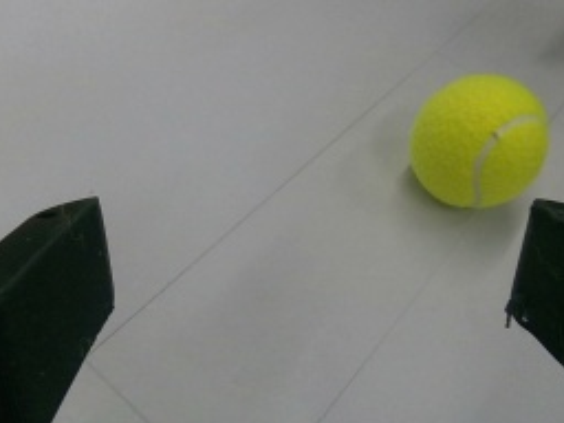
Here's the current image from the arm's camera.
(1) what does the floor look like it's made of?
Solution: it looks like smooth, pale tiles or panels with thin seams between them.
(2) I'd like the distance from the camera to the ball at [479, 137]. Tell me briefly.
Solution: Somewhere near 0.216 m.
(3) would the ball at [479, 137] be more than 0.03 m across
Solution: Yes.
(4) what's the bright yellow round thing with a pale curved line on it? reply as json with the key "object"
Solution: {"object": "tennis ball"}
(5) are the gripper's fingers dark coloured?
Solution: yes, both fingers are a very dark, nearly black colour.
